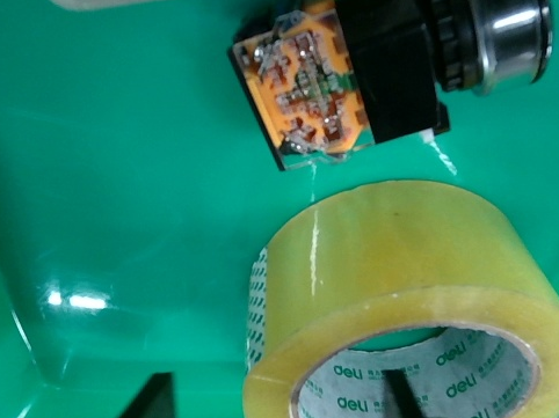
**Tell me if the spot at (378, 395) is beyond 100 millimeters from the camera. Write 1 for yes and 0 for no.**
1

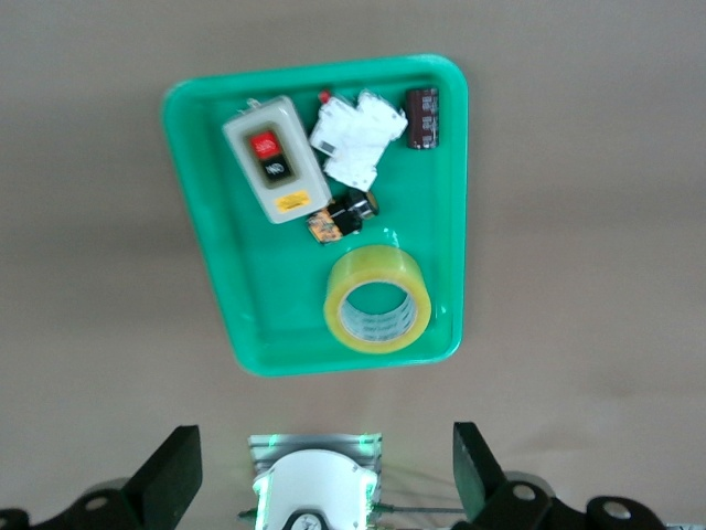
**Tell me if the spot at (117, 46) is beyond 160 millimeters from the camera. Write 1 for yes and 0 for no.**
1

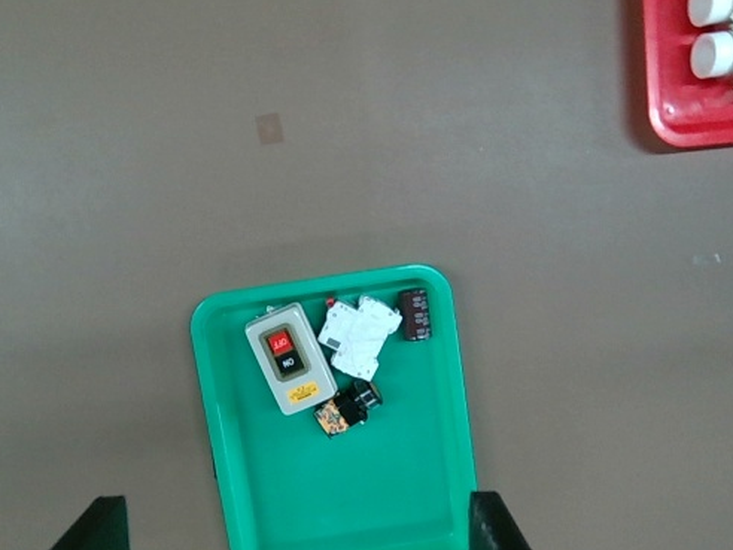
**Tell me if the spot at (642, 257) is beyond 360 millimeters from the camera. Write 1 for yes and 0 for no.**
1

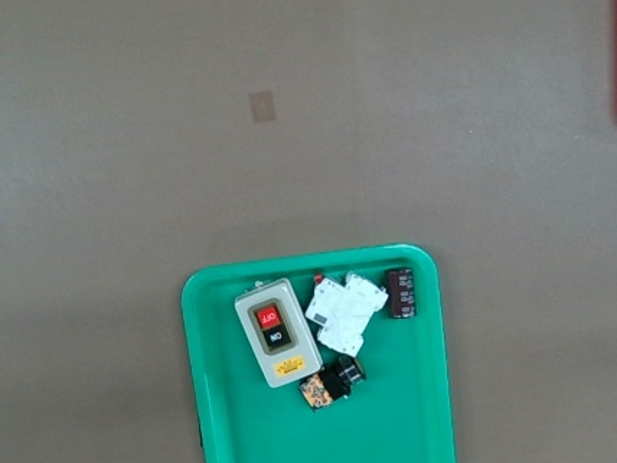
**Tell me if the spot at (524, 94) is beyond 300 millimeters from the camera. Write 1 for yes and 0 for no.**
1

